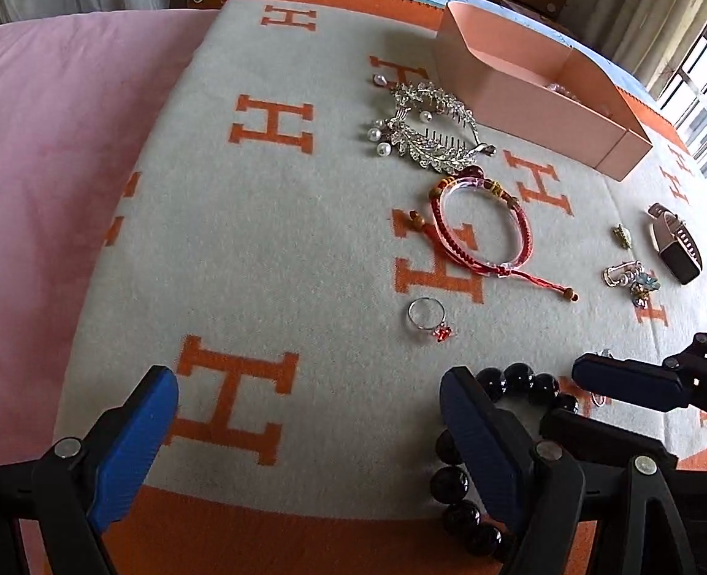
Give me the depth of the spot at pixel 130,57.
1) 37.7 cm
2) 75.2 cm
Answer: 1
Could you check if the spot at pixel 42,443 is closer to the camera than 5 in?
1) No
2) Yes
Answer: 1
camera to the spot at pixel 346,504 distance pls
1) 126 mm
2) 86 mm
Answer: 1
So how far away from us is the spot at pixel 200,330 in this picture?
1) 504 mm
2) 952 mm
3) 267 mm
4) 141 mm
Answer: 4
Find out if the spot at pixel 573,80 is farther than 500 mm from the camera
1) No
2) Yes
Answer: 1
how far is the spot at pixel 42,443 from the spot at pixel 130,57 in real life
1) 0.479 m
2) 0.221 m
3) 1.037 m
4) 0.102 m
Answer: 1
